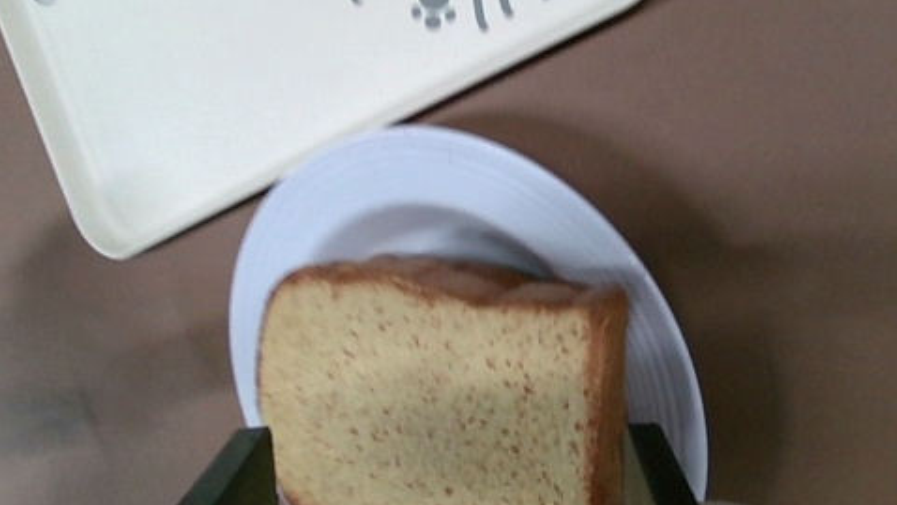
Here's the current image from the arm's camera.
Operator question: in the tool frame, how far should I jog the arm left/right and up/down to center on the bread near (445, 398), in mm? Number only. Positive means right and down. -6, 20
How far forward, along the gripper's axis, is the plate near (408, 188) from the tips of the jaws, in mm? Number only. 127
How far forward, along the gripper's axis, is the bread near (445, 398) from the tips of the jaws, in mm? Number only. 73
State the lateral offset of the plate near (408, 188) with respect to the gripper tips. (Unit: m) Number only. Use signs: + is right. -0.023
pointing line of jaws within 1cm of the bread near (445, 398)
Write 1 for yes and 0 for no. 0
